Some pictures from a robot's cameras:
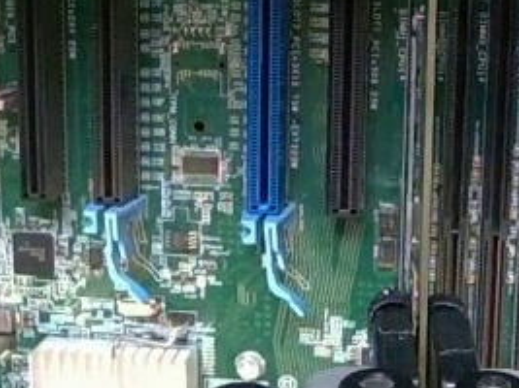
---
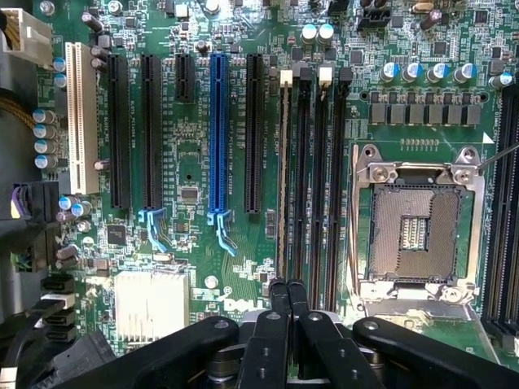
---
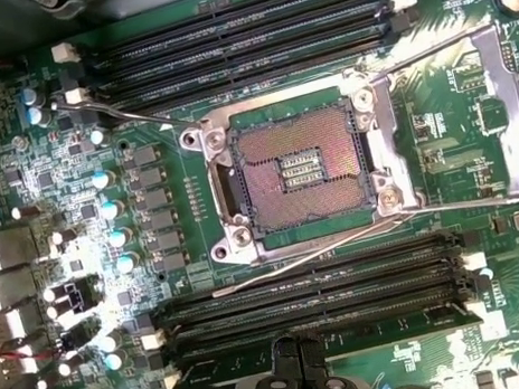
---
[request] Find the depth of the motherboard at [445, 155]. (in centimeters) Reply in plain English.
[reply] The z-distance from the camera to the motherboard at [445, 155] is 20.1 cm.
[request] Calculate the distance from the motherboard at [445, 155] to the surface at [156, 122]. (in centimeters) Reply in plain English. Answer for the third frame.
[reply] The distance separating the motherboard at [445, 155] and the surface at [156, 122] is roughly 13.6 cm.
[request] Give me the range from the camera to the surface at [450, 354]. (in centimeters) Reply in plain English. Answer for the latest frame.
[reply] From the lens, the surface at [450, 354] is about 20.4 cm away.
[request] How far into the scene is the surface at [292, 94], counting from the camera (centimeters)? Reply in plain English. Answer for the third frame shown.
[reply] Seen from the camera, the surface at [292, 94] lies at a depth of 20.6 cm.
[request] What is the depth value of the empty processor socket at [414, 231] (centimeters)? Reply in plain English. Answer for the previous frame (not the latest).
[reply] By my estimate, the empty processor socket at [414, 231] is 18.9 cm from the camera.
